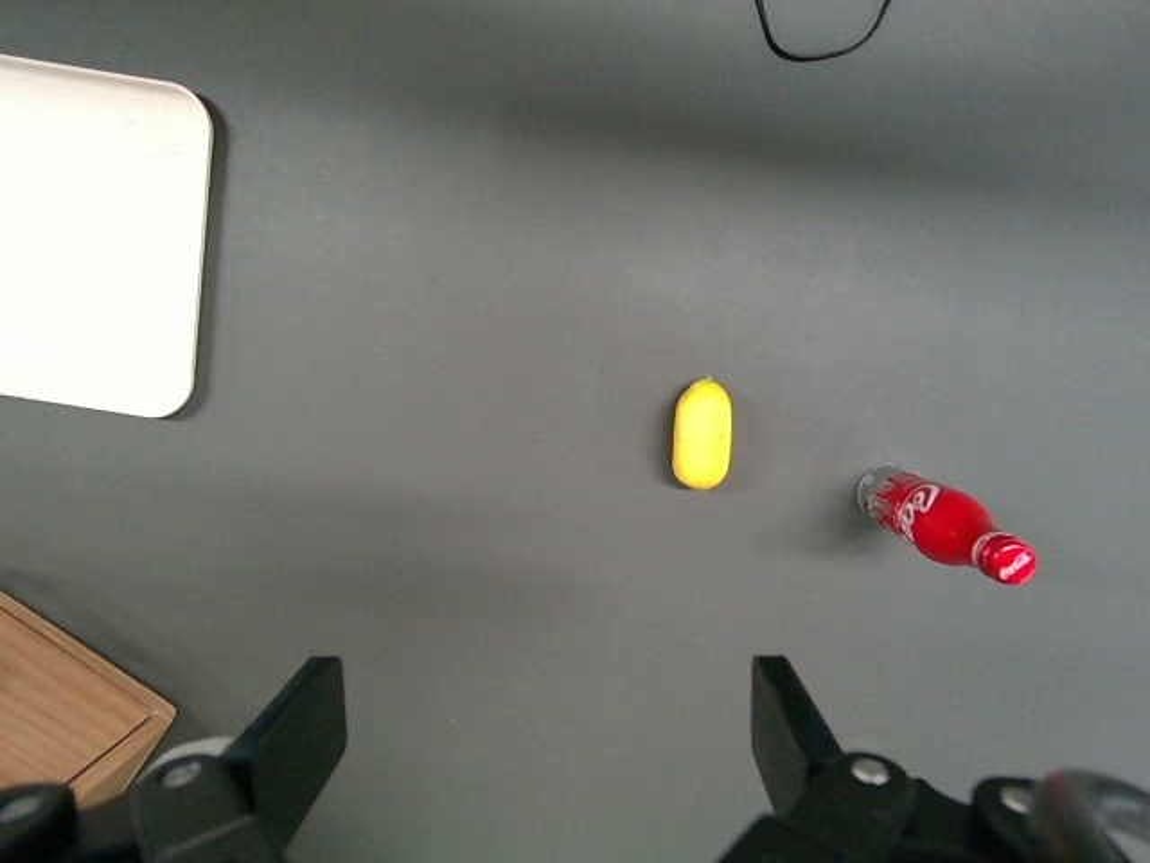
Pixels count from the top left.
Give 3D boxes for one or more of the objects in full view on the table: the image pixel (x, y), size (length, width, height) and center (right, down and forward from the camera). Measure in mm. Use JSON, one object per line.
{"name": "red soda bottle", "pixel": [946, 524], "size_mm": [44, 43, 183], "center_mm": [247, 57, 487]}

